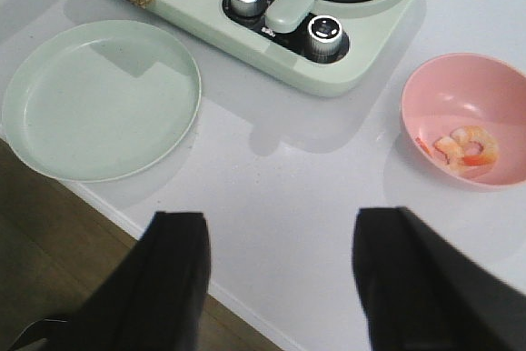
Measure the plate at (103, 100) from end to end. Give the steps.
Physical size ≈ 18.1 cm
Edges: (4, 101), (199, 101)
Size in the image = 199 - 4 = 195 px
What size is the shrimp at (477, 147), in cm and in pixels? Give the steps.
Physical size ≈ 4.1 cm
Edges: (467, 125), (485, 163)
Size in the image = sqrt((485 - 467)^2 + (163 - 125)^2) = 42 px
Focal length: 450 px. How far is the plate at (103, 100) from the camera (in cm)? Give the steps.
Distance from the camera = focal length * physical size / size in the image = 450 * 18.1 / 195 = 41.8 cm
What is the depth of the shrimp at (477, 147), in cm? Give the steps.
Distance from the camera = focal length * physical size / size in the image = 450 * 4.1 / 42 = 43.9 cm
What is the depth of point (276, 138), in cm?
43.7
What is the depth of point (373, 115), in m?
0.45
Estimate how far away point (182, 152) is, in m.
0.43
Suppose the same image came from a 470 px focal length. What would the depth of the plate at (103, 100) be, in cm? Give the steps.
Distance from the camera = focal length * physical size / size in the image = 470 * 18.1 / 195 = 43.6 cm
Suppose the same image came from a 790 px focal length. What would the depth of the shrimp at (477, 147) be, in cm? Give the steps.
Distance from the camera = focal length * physical size / size in the image = 790 * 4.1 / 42 = 77.1 cm
